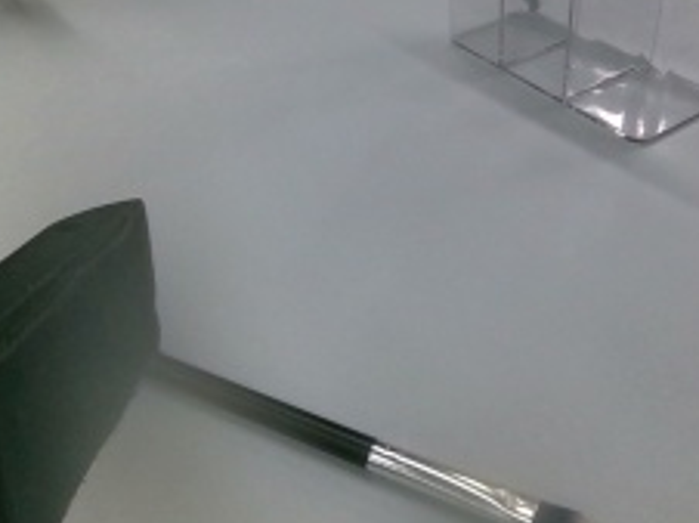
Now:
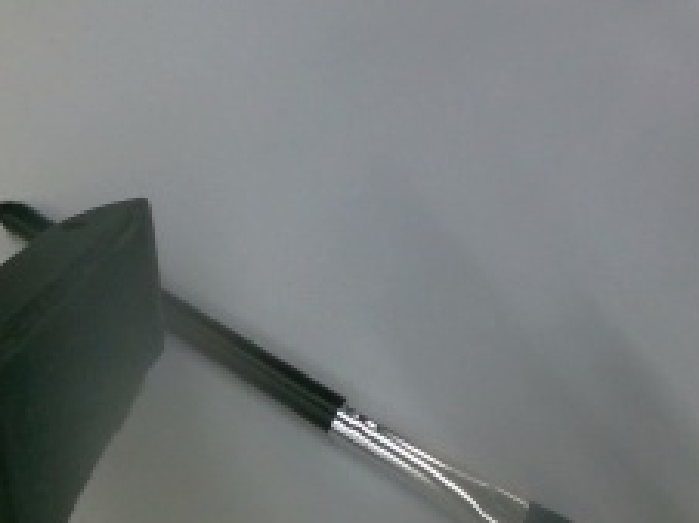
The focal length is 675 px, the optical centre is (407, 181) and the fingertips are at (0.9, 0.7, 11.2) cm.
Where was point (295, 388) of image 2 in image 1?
[323, 428]
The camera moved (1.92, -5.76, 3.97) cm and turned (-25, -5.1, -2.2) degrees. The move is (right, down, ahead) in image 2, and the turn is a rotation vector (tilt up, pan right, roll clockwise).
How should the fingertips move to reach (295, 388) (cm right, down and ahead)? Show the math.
In image 1: (323, 428)
Lens distortion: small
With the camera's turn undone = (323, 428) rotated by (25, 5.1, 2.2) degrees = (384, 120)
Disparity in y = 120 - 388 = -268 px
Pixels from centre = 120 - 181 = -61 px
Depth = (focal length · move down - pixels from centre · move ahead) / disparity = (675 · (-5.76) - (-61) · 3.97) / (-268) = (-3888 - (-242.17)) / (-268) = -3645.83 / (-268) = 13.6 cm
Right of the camera = (x - centre x) · depth / focal length = (295 - 407) · 13.6 / 675 = -2.3 cm
Down from the camera = (y - centre y) · depth / focal length = (388 - 181) · 13.6 / 675 = 4.2 cm
Offset = (right, down, depth) - fingertips = (-2.3, 4.2, 13.6) - (0.9, 0.7, 11.2) = (-3.2, 3.5, 2.4) cm
Would closing now pinch that exact spot? no
